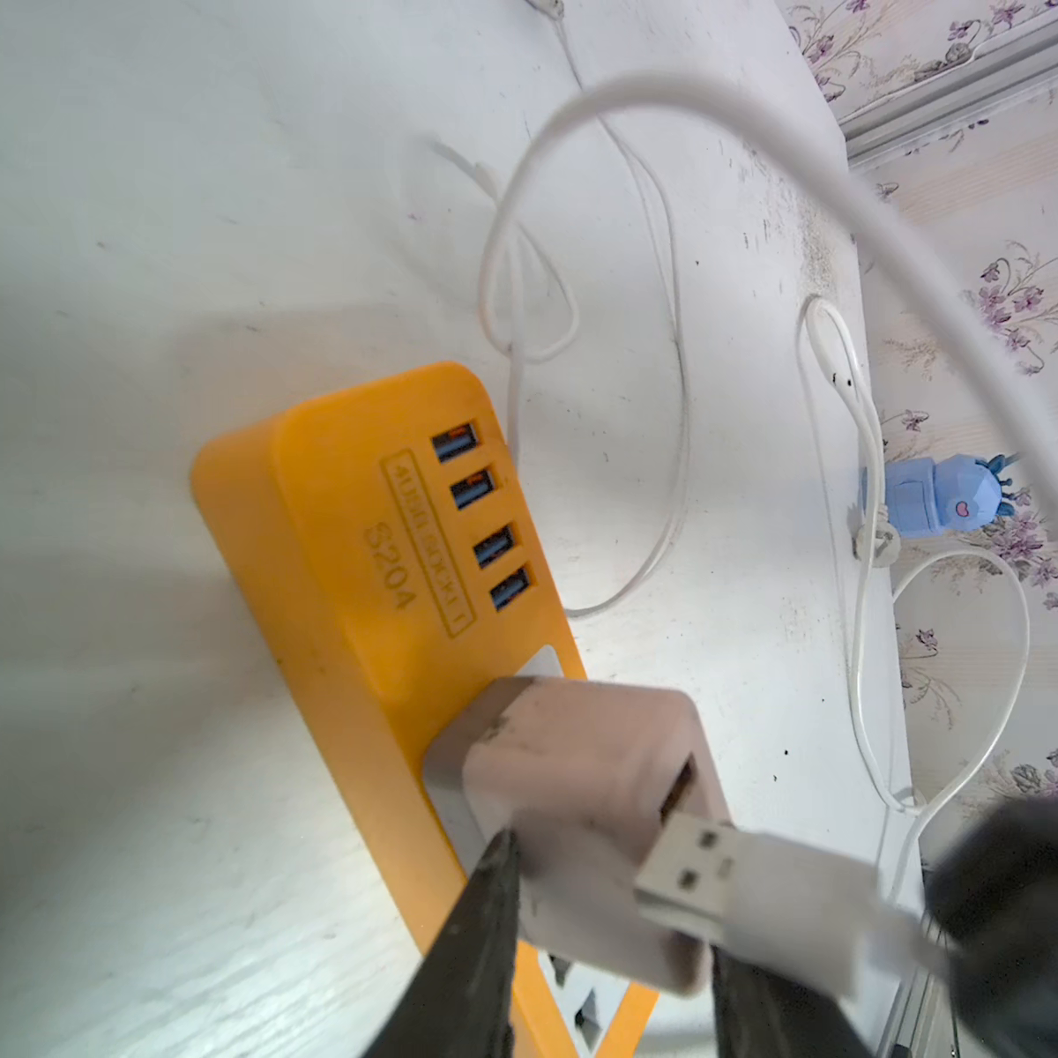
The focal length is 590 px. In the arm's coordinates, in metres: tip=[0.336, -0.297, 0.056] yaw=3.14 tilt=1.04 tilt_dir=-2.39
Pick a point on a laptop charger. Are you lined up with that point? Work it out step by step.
Laptop charger: at (584, 778)
Going straight down, the gripper lands at: (398, 791)
Error right in the image ≈ -0.013 m, ignoring height (the point only appears right of the landing spot because of the viewpoint)
Error up in the image ≈ 0.014 m
Image right, in the arm's axes = (cos(yaw), sin(yaw)) = (cos(3.14), sin(3.14)) = (-1.000, 0.002)
Image up, in the arm's axes = (-sin(yaw), cos(yaw)) = (-0.002, -1.000)
Move = error right * image right + error up * image up = -0.013 * (-1.000, 0.002) + 0.014 * (-0.002, -1.000) = (0.013, -0.014) m
Goal = tip + move = (0.336, -0.297) + (0.013, -0.014) = (0.349, -0.311) m
Distance to move = sqrt(0.013^2 + (-0.014)^2) = 0.019 m
Lined up (within 0.02 m)? 0.019 < 0.02, so yes
